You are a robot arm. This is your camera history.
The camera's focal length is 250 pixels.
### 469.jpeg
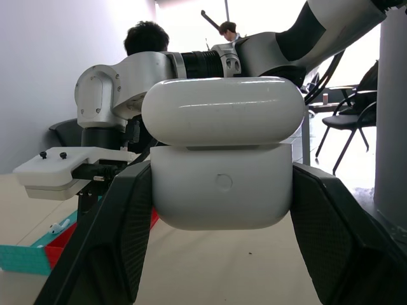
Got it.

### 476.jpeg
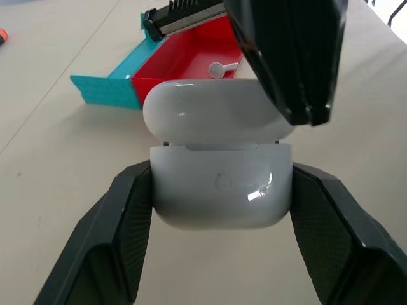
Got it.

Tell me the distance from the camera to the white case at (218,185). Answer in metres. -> 0.084 metres.
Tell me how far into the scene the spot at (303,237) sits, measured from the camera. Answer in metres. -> 0.082 metres.
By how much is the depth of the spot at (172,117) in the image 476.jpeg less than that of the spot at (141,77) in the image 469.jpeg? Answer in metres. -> 0.166 metres.
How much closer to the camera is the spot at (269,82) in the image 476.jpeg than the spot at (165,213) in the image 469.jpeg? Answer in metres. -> 0.024 metres.
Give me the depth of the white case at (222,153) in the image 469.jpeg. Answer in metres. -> 0.085 metres.
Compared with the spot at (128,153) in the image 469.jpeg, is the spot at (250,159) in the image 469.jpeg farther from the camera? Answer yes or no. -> No.
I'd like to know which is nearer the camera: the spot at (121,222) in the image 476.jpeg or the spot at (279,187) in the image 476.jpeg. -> The spot at (121,222) in the image 476.jpeg.
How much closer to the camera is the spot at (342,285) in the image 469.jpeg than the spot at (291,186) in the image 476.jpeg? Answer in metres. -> 0.026 metres.
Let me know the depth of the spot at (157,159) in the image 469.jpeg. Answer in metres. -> 0.088 metres.
